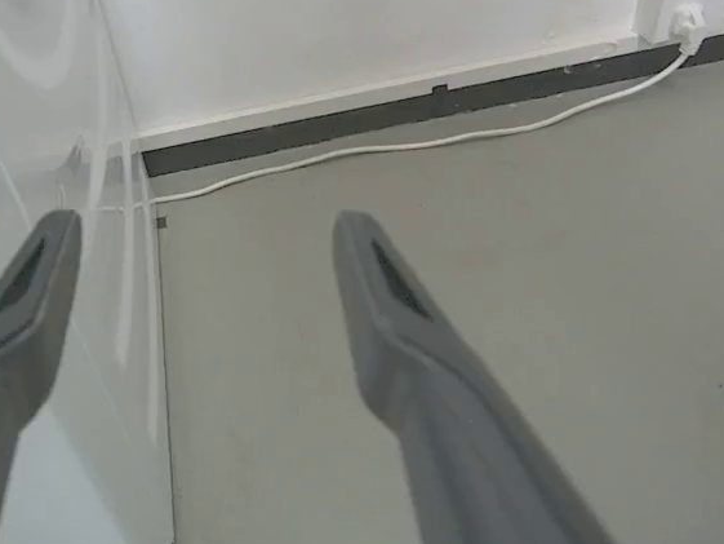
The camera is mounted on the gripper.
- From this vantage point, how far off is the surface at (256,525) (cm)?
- Maybe 52.4 centimeters.
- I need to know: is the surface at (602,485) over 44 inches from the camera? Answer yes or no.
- no
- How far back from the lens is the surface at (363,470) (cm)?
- Looks like 55.8 centimeters.
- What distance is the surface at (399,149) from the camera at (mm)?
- That's 832 millimeters.
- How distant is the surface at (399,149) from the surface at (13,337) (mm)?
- Close to 782 millimeters.
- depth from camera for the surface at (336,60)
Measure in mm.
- Its depth is about 772 millimeters.
